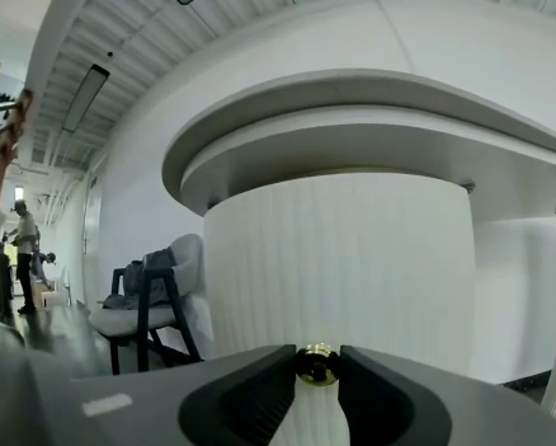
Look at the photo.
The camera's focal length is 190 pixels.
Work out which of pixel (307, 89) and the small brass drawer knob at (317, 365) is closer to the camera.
small brass drawer knob at (317, 365)
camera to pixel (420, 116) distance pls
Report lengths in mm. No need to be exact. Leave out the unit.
99
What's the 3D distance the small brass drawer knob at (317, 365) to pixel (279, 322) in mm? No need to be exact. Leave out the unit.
40
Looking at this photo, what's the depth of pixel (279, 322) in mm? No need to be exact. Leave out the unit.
119
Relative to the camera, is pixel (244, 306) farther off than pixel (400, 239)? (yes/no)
yes
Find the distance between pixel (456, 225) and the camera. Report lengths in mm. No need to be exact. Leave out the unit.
104
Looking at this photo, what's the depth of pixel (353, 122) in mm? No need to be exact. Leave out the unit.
109
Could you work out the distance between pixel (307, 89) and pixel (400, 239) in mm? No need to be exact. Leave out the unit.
109
